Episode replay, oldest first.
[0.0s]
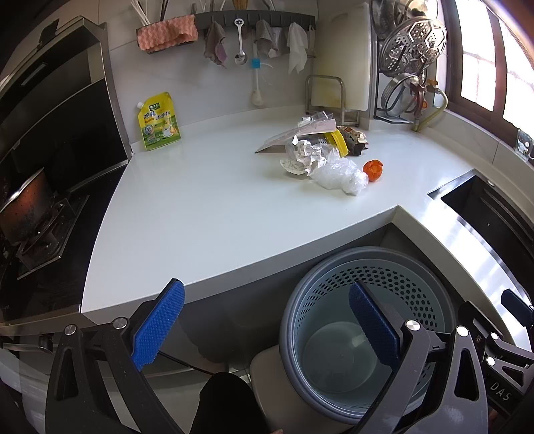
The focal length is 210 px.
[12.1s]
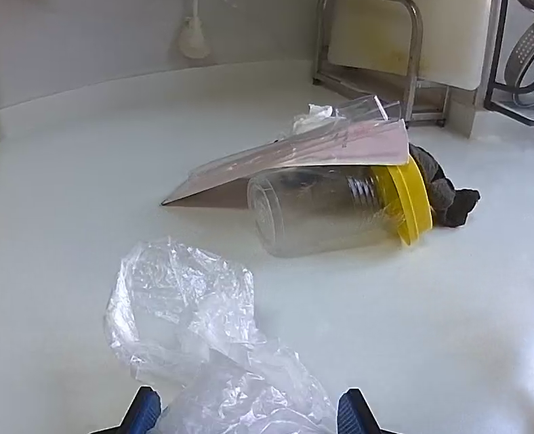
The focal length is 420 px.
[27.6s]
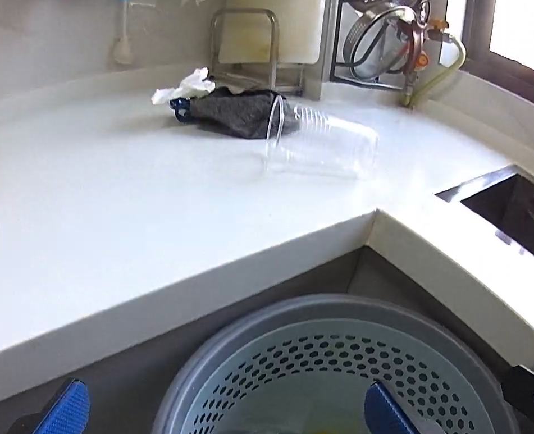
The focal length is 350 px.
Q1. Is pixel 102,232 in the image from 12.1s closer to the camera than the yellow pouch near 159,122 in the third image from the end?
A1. yes

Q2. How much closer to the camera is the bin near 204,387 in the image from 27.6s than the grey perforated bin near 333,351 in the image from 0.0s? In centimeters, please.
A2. 15.5 cm

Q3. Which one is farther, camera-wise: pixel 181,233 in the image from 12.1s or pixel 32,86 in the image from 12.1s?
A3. pixel 32,86 in the image from 12.1s

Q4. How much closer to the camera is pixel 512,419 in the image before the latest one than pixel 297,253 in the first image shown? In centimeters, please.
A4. 7.7 cm

